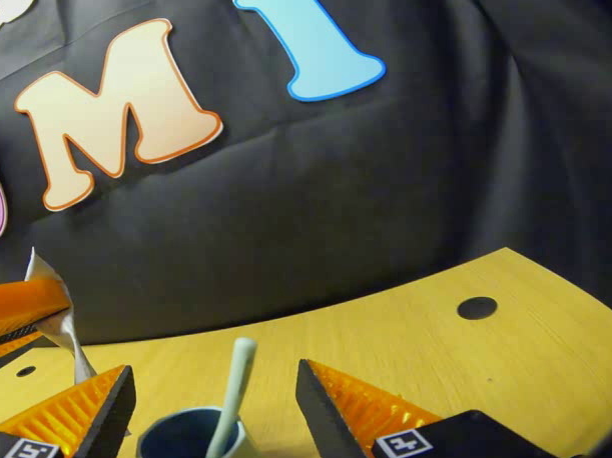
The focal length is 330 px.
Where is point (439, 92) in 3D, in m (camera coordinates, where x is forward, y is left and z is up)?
(0.480, -0.249, 0.259)

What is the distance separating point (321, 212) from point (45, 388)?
58.6cm

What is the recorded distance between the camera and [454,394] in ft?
0.729

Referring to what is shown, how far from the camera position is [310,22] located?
463 millimetres

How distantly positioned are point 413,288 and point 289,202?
24.7 centimetres

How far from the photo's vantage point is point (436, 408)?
213 mm

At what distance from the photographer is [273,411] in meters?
0.271

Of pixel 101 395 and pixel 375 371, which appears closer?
pixel 101 395

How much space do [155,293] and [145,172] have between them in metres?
0.259

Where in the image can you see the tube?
(58, 330)

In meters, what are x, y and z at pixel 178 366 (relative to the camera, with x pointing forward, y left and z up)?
(0.395, 0.170, -0.227)

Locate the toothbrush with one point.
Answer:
(228,399)

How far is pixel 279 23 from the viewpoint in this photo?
0.464 metres

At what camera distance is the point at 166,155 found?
0.499m

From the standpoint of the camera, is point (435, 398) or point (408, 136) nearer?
point (435, 398)

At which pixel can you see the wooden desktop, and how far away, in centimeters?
(454, 384), 23.5 centimeters

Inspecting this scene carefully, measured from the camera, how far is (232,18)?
0.462 meters

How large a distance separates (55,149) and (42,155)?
0.036 metres

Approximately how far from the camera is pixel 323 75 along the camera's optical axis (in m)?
0.479

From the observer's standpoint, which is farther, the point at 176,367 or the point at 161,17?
the point at 161,17
